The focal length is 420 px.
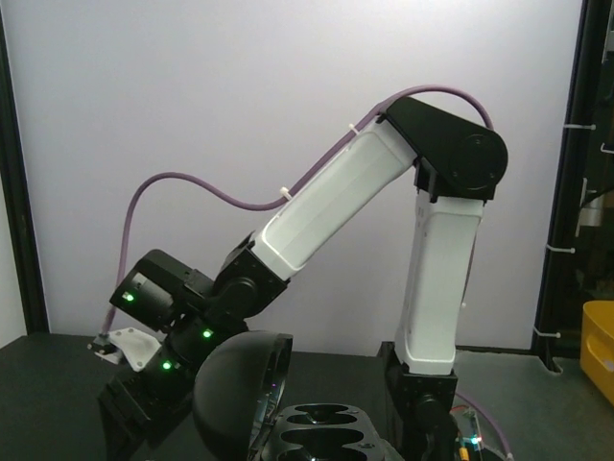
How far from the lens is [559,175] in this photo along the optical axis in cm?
69.5

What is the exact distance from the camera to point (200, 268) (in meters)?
0.831

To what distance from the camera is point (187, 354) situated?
0.423 m

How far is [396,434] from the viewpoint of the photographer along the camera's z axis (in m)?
0.511

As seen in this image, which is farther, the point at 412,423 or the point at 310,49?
the point at 310,49

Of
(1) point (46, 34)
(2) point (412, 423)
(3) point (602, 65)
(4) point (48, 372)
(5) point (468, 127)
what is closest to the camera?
(5) point (468, 127)

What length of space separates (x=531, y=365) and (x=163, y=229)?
2.392ft

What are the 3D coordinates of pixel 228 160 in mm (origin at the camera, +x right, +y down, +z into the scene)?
(-144, -129, 779)

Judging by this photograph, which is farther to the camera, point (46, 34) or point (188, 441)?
point (46, 34)

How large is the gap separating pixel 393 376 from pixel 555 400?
1.133ft

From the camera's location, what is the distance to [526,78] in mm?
681

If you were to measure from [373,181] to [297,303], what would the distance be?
1.527 ft

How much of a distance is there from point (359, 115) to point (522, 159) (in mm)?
293

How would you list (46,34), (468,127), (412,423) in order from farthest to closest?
1. (46,34)
2. (412,423)
3. (468,127)

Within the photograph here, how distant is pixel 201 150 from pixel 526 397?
690mm

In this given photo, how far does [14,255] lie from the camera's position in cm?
84.6

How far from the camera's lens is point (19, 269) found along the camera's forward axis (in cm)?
85.0

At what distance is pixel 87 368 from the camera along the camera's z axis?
0.726 meters

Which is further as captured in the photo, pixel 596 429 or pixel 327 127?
pixel 327 127

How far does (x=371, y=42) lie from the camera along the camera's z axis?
0.703 metres

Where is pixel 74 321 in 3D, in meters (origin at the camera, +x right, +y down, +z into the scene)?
(-0.490, 0.191, 0.889)

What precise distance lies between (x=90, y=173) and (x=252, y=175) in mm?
320

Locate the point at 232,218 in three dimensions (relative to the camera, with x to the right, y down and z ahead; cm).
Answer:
(-14.3, -2.3, 81.3)
